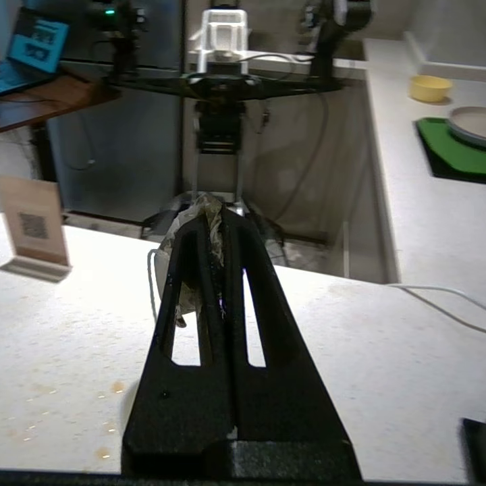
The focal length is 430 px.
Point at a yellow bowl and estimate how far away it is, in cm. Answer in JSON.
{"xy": [430, 87], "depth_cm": 119.4}
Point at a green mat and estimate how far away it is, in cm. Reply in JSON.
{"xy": [482, 158], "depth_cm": 91.9}
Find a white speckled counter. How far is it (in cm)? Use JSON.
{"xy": [51, 350], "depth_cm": 56.7}
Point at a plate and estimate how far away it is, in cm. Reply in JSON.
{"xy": [482, 125], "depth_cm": 100.7}
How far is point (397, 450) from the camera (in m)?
0.45
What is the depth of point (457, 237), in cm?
73.9
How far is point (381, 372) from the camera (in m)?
0.53
